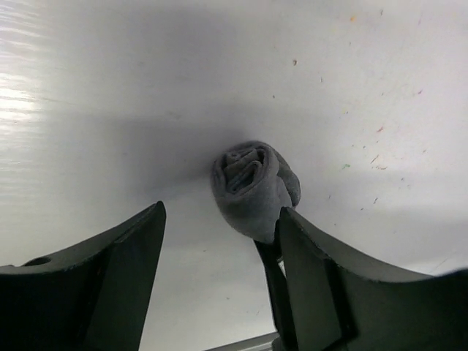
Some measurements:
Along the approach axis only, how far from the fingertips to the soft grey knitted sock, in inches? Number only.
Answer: 0.7
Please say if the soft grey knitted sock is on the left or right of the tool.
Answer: right
